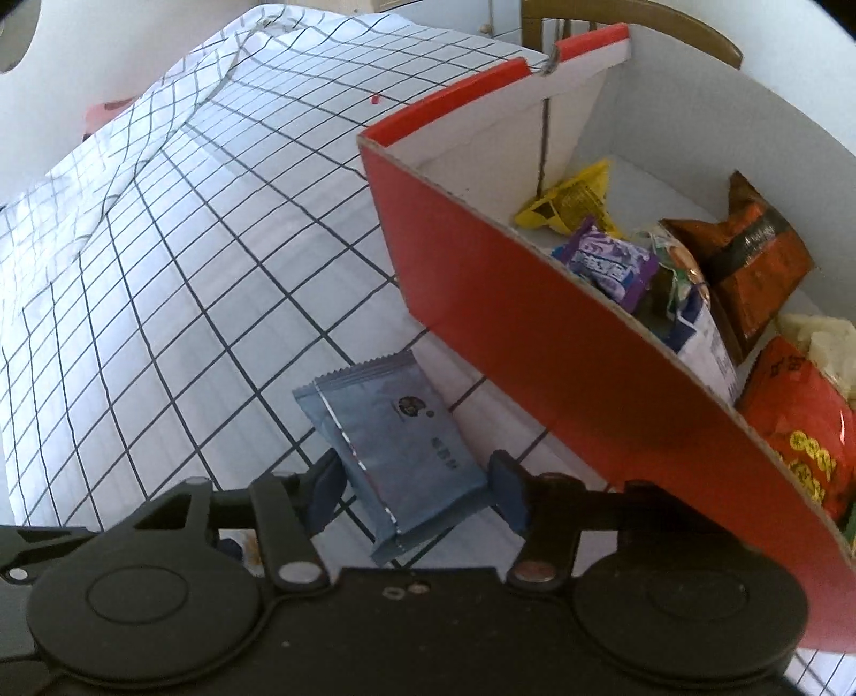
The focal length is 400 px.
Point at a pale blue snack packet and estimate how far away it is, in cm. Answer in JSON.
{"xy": [414, 474], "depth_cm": 13.4}
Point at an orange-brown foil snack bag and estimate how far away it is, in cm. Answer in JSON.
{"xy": [753, 259], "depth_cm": 14.5}
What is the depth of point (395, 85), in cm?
31.9
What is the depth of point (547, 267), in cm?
7.9
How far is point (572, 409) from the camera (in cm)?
12.6
